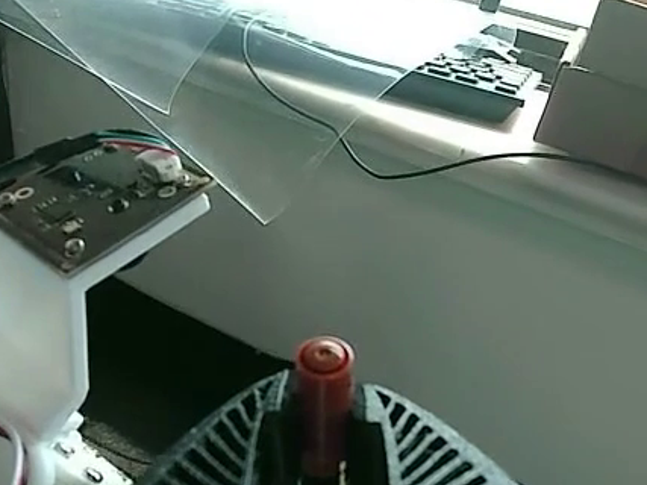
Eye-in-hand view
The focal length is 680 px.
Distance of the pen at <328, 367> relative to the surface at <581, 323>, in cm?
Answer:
40.9 cm.
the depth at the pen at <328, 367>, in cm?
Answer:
12.1 cm.
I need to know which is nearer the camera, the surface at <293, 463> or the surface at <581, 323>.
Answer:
The surface at <293, 463>.
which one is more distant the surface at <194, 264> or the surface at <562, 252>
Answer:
The surface at <194, 264>.
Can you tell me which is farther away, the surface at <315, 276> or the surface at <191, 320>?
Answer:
The surface at <191, 320>.
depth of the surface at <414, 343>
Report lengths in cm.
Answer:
57.7 cm.
